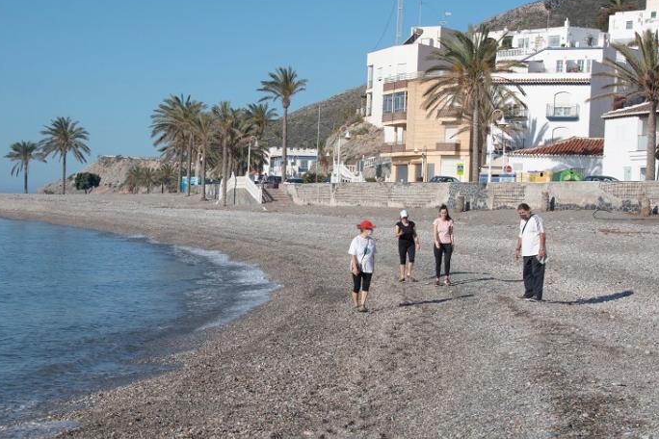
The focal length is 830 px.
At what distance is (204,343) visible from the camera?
1465 cm

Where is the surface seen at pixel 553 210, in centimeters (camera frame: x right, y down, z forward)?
(904, -37, 3347)

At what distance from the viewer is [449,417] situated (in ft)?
26.9

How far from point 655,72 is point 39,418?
3069 cm

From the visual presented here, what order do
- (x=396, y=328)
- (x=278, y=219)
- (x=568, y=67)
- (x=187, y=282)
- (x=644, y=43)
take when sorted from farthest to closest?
(x=568, y=67)
(x=278, y=219)
(x=644, y=43)
(x=187, y=282)
(x=396, y=328)

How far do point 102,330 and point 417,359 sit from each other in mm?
8103

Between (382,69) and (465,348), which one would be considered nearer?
(465,348)

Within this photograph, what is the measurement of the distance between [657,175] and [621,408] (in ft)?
124

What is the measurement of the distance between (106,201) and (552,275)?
2254 inches

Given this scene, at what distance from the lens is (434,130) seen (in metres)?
58.2

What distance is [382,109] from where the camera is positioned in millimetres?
64600

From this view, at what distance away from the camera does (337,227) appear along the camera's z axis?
36162 millimetres

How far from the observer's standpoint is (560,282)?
1791 cm

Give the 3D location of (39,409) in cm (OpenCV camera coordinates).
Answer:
(-360, 237, 1025)

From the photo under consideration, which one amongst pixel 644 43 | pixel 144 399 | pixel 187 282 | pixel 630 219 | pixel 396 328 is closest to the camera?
pixel 144 399

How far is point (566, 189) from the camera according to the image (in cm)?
3351

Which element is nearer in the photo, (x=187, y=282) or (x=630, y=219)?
(x=187, y=282)

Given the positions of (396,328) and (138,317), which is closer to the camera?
(396,328)

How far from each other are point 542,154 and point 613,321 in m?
39.8

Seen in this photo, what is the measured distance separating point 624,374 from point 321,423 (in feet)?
11.5

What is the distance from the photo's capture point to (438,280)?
58.7 ft

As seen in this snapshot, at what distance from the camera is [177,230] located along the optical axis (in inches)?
1766

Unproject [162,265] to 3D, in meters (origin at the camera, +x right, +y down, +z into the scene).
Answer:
(-6.20, 1.70, 30.59)
